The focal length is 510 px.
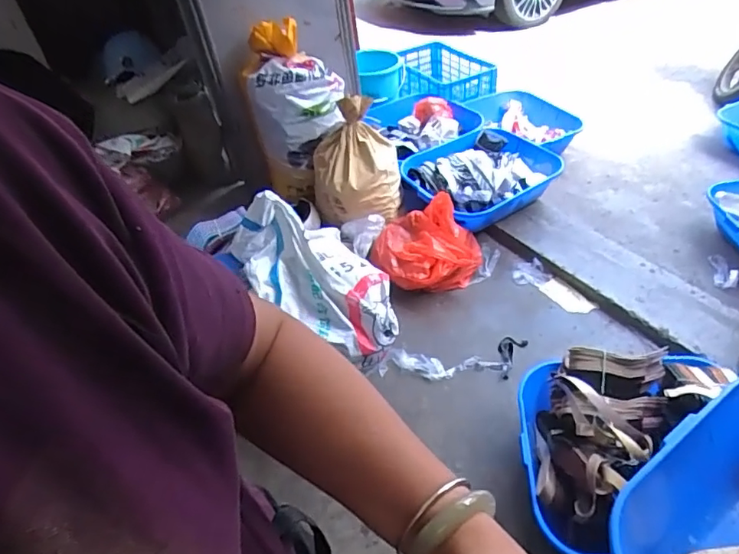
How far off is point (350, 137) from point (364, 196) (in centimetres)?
22.8

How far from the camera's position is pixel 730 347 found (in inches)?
58.56

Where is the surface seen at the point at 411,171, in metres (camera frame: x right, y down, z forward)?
(0.187, -0.453, 2.176)

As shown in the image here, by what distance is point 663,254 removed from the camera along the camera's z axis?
196.0 cm

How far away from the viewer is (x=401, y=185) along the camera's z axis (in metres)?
2.122

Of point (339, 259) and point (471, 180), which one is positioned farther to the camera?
point (471, 180)

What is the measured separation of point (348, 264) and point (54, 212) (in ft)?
4.512

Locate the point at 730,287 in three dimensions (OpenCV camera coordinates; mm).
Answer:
(1354, 41, 1788)

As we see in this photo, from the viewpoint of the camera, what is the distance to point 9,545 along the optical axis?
0.580 ft

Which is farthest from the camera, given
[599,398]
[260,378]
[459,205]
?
[459,205]

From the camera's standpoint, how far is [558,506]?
3.713ft

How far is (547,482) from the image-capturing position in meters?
1.154

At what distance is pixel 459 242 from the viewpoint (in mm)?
1891

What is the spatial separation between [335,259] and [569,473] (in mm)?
867

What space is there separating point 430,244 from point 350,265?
1.350ft

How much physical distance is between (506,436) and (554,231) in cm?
89.1

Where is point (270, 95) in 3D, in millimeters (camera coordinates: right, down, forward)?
(-375, -710, 2021)

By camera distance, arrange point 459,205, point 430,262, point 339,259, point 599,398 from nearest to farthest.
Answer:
1. point 599,398
2. point 339,259
3. point 430,262
4. point 459,205

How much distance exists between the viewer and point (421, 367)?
166.2 cm

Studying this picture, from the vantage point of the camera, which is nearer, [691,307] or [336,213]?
[691,307]

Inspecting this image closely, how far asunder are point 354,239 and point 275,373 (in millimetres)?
1671

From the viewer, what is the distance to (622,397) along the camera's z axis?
1.227 m

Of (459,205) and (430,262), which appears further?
(459,205)
